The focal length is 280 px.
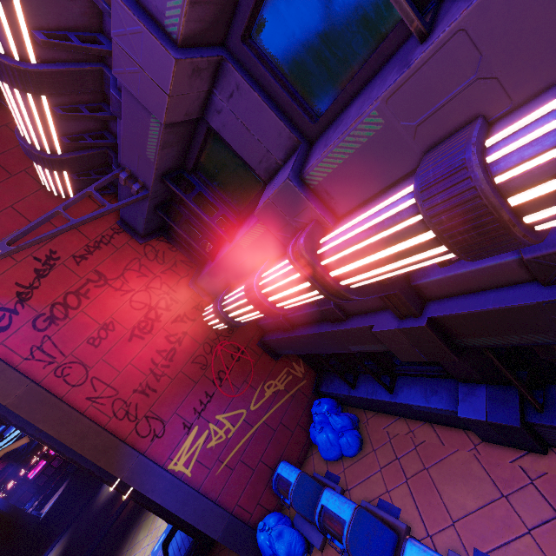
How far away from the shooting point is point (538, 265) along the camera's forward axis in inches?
101

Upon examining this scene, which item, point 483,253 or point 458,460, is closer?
point 483,253

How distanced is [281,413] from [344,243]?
6336 millimetres

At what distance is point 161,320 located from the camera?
22.0 ft

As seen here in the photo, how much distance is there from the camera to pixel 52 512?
2714cm

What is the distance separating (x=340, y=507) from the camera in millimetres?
4586

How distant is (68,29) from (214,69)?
2.04 metres

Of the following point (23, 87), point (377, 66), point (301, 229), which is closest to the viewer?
point (377, 66)

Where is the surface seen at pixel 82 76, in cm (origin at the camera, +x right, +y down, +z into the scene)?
(-275, -285, 392)

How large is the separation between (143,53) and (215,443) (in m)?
7.26

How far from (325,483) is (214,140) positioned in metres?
7.48

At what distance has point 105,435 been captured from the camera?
5523 mm

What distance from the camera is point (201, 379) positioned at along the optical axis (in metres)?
6.80

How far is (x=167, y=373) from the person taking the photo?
255 inches

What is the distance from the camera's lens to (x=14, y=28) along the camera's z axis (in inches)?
123

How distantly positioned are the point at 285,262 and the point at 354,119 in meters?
1.86

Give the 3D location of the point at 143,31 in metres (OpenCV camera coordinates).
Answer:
(-1.26, -2.32, 2.62)

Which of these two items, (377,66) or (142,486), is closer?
(377,66)

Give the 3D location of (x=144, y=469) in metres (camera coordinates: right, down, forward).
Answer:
(-2.73, 3.92, 5.69)

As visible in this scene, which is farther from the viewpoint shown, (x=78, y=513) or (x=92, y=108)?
(x=78, y=513)

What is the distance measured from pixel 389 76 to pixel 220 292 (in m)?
5.45

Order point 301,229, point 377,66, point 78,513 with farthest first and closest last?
point 78,513 → point 301,229 → point 377,66

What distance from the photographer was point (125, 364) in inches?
241
